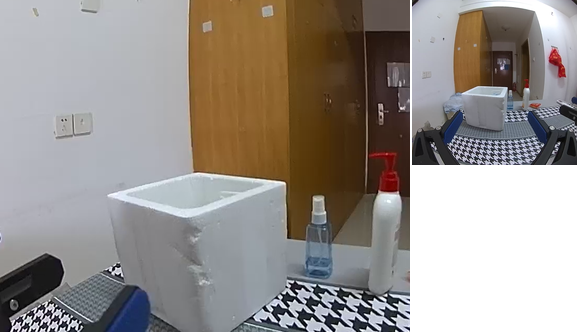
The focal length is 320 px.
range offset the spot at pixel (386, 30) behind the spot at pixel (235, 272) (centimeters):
283.1
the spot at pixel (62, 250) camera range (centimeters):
118.8
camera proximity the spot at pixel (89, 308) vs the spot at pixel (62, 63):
spot at pixel (89, 308)
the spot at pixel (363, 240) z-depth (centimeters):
227.7
